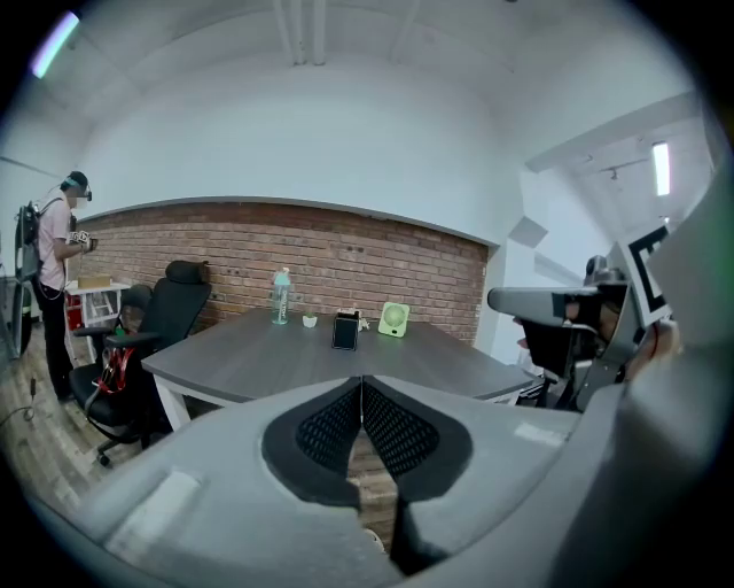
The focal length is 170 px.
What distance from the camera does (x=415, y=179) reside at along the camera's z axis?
3.294ft

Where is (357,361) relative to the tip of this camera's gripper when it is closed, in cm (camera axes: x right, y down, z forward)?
(-4.0, 17.4, 43.5)

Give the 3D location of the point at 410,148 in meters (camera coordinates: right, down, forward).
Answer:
(0.297, -0.988, 0.974)

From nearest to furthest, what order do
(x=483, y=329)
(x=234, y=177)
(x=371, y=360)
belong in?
(x=371, y=360) → (x=234, y=177) → (x=483, y=329)

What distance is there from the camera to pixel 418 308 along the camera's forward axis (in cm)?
123.3

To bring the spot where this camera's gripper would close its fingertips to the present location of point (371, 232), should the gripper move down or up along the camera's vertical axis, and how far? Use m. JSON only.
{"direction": "up", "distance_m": 0.453}

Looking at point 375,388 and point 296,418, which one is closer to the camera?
point 296,418

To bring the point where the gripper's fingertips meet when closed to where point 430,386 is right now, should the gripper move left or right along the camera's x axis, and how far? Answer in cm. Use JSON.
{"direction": "right", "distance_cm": 17.0}

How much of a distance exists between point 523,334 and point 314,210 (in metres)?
1.991

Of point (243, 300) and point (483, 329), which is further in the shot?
point (483, 329)

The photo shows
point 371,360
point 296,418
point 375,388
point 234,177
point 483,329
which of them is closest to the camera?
point 296,418

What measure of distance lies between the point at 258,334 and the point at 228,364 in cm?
24.6

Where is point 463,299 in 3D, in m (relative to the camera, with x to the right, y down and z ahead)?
(0.789, 0.059, 1.301)

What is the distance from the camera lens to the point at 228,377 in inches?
12.90

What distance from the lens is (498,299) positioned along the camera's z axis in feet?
0.478

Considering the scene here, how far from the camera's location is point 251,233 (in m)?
0.990

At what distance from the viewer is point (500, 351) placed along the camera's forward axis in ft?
3.914

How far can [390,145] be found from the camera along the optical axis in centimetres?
95.1

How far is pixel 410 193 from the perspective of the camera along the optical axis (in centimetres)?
100.7

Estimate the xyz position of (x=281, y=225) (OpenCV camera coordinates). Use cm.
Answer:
(-55.6, -43.3, 102.2)

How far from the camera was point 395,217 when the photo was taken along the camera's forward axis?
3.451 feet

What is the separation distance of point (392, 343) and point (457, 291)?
32.99 inches

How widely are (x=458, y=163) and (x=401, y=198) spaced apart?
1.988ft

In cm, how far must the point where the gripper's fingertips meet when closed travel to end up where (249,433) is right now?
8.2

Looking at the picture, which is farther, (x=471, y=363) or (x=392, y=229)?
(x=392, y=229)

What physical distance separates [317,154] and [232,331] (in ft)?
3.545
